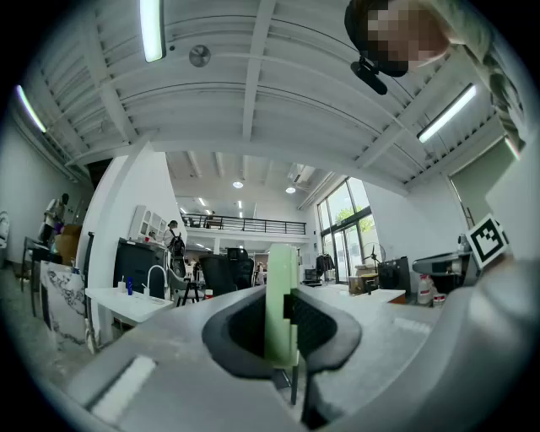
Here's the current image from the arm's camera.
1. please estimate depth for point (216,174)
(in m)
The distance between the camera and point (216,174) comes out to 6.94 m.
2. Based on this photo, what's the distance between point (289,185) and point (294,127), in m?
The distance of point (289,185) from point (294,127) is about 6.22 m.
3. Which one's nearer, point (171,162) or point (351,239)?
Measured from the camera, the closer of point (171,162) and point (351,239) is point (351,239).
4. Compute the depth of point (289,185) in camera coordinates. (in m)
Point (289,185) has a depth from the camera of 7.58 m.
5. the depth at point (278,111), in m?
Measured from the camera, point (278,111) is 1.26 m away.
